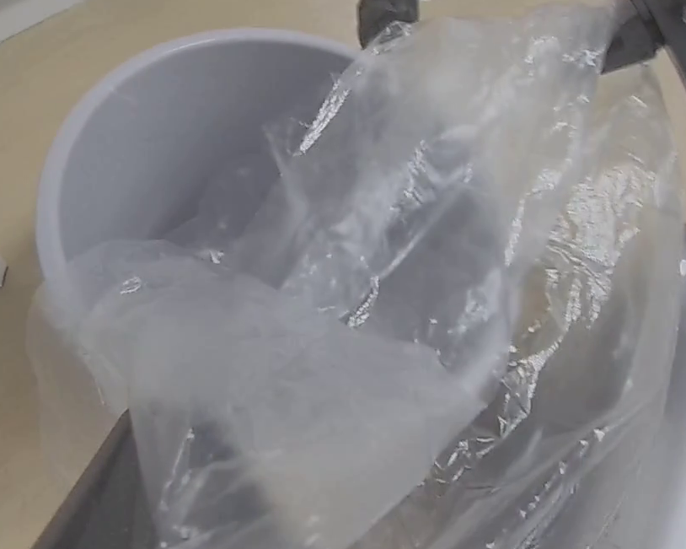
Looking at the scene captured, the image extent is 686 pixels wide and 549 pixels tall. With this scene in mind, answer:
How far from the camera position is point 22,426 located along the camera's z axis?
11.85 inches

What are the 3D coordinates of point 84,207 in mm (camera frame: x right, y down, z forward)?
(-128, -31, 192)

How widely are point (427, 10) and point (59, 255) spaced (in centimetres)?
80.5

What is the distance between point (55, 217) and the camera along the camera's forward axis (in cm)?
15.1

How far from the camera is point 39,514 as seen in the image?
28.4 centimetres

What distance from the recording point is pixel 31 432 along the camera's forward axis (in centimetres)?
30.2

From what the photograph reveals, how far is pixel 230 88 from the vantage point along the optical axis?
247 millimetres

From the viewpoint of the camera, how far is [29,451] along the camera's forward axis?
0.297 m

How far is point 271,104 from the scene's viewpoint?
269mm

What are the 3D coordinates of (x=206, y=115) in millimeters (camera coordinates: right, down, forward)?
(-81, -99, 252)

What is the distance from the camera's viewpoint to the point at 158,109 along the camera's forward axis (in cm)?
22.2

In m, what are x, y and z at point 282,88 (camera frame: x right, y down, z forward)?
(-0.033, -0.117, 0.262)

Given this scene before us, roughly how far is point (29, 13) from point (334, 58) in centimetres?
52.1

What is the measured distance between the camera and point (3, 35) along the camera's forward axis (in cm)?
42.2
